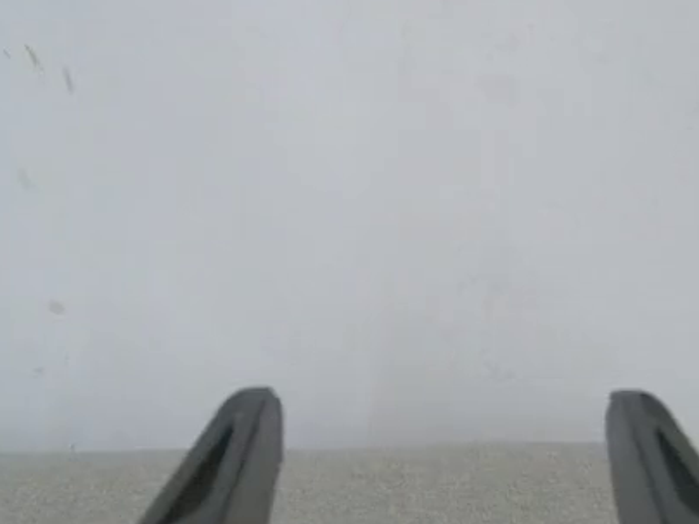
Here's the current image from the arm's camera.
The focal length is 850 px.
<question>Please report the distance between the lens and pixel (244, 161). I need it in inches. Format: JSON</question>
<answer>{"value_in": 22.0}</answer>
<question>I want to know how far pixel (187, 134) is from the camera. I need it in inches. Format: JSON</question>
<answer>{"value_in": 21.7}</answer>
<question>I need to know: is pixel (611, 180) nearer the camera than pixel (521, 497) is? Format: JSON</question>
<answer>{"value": false}</answer>
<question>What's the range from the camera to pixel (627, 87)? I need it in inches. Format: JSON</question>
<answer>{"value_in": 21.3}</answer>
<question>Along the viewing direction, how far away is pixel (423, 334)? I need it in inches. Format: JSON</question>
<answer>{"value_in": 23.9}</answer>
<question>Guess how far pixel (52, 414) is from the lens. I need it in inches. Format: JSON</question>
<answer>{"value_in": 24.7}</answer>
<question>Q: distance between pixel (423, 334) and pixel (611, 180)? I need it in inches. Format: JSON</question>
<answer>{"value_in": 6.7}</answer>
